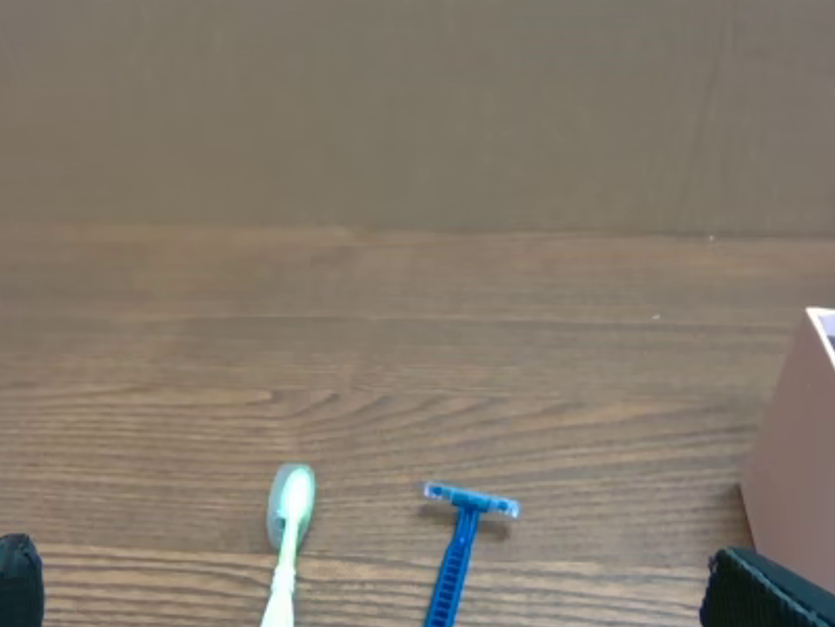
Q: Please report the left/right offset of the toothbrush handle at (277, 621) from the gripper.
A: left 3.8 centimeters
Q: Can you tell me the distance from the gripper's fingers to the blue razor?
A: 22.3 centimeters
